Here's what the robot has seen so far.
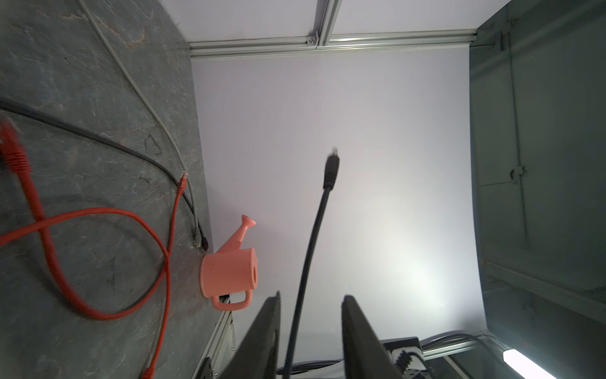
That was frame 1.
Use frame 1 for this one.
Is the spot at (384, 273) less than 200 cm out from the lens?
Yes
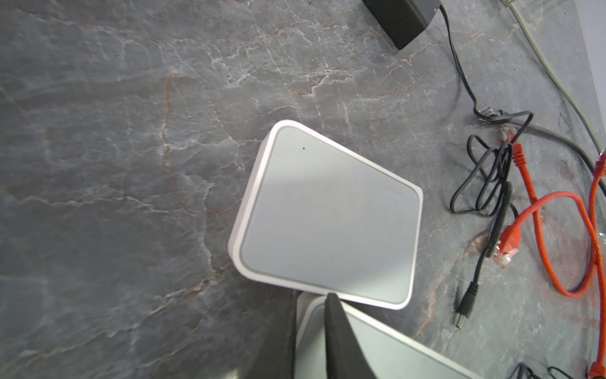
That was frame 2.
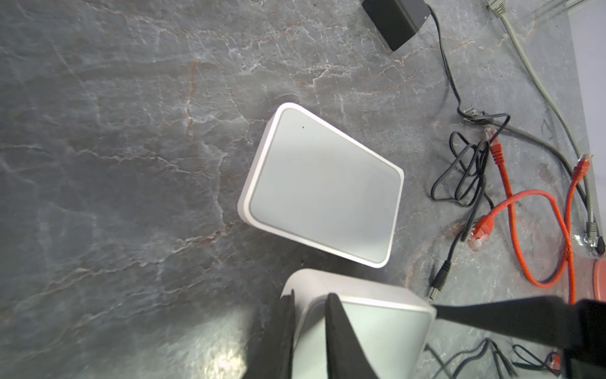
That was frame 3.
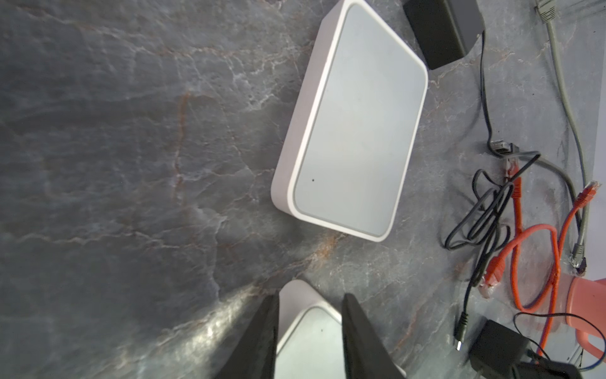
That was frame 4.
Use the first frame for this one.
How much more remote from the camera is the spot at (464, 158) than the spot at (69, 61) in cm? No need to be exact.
Along the viewing axis, the spot at (464, 158) lies beyond the spot at (69, 61) by 57 cm.
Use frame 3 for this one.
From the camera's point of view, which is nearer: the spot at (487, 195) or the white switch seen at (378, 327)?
Of the spot at (487, 195) and the white switch seen at (378, 327), the shallower in depth is the white switch seen at (378, 327).
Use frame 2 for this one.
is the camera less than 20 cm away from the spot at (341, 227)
Yes
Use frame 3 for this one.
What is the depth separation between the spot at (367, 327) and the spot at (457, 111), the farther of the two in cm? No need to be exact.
Relative to the spot at (367, 327), the spot at (457, 111) is further back by 11 cm.
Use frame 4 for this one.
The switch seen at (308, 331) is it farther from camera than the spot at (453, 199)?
No
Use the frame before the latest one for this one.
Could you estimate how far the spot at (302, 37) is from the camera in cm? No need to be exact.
The estimated depth of the spot at (302, 37) from the camera is 16 cm.
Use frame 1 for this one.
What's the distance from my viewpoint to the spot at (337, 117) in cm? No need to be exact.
By my estimate, the spot at (337, 117) is 72 cm from the camera.
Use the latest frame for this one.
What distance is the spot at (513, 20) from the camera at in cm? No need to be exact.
In camera coordinates, the spot at (513, 20) has a depth of 23 cm.
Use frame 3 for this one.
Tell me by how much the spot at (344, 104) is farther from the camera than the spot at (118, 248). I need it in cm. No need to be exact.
Along the optical axis, the spot at (344, 104) is offset behind the spot at (118, 248) by 7 cm.
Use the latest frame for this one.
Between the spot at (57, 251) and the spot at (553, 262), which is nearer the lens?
Of the spot at (553, 262) and the spot at (57, 251), nearest the camera position is the spot at (57, 251).
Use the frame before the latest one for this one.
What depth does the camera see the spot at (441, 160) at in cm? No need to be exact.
The camera is separated from the spot at (441, 160) by 22 cm.
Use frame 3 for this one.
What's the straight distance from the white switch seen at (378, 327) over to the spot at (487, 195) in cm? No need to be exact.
The estimated distance from the spot at (487, 195) to the white switch seen at (378, 327) is 23 cm.
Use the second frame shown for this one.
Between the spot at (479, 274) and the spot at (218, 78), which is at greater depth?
Of the pair the spot at (479, 274) and the spot at (218, 78), the one farther out is the spot at (479, 274).
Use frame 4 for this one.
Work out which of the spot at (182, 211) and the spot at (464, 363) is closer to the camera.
Of the spot at (182, 211) and the spot at (464, 363), the one in front from the camera's view is the spot at (182, 211).
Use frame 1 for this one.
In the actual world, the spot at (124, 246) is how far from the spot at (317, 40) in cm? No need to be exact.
Going straight from the spot at (124, 246) to the spot at (317, 40) covers 69 cm.
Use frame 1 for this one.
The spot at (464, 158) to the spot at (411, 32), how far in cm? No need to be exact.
Between the spot at (464, 158) and the spot at (411, 32), the distance is 46 cm.
